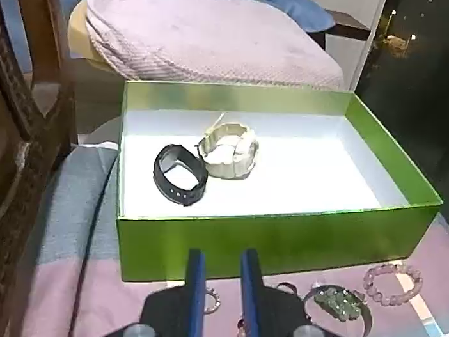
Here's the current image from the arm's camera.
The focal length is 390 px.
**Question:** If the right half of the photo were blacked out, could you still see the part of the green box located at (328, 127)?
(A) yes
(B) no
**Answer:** (B) no

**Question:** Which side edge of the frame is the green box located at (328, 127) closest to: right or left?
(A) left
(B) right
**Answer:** (B) right

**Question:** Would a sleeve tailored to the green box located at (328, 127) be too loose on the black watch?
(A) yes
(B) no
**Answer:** (A) yes

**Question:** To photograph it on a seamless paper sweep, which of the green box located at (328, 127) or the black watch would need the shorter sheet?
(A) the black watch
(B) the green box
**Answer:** (A) the black watch

